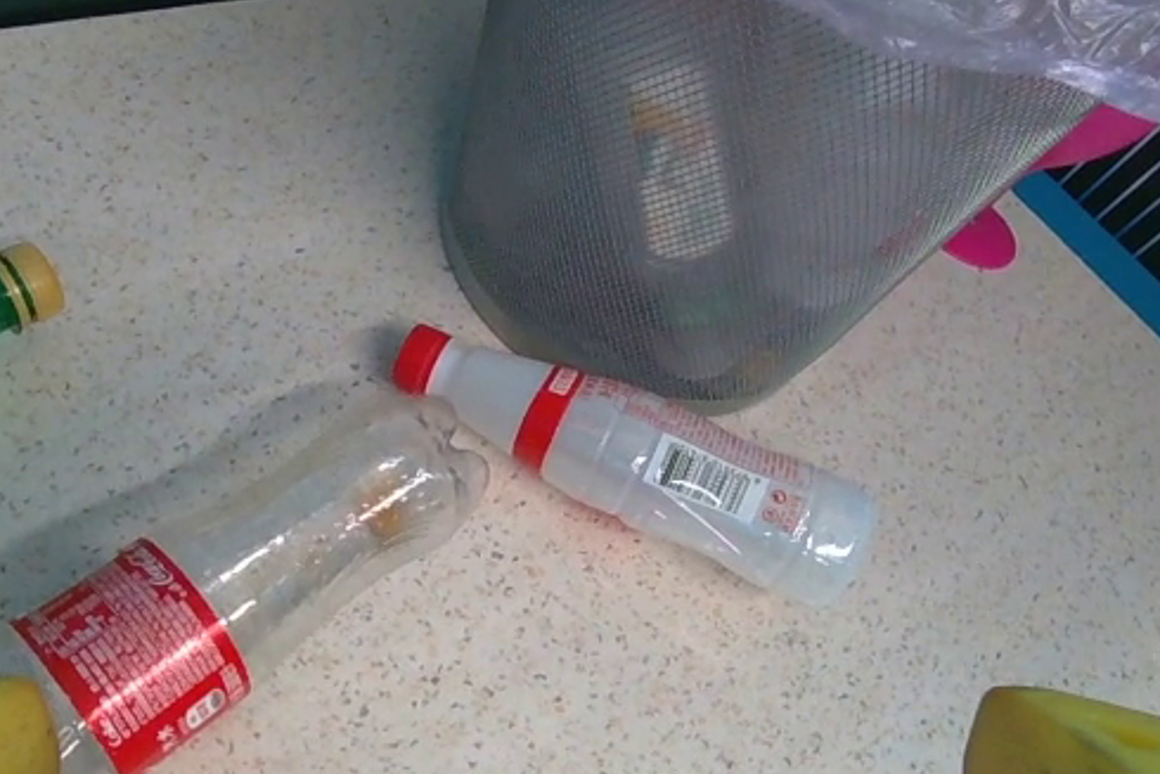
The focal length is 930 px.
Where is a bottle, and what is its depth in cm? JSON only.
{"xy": [640, 458], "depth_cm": 36.5}
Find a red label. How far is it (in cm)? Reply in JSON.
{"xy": [133, 645], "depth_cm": 26.5}
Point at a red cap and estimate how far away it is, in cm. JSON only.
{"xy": [424, 344], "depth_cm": 39.2}
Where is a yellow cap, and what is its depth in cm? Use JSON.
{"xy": [29, 278], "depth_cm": 34.1}
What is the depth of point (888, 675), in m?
0.40
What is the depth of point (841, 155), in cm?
28.7
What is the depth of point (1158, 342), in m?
0.59
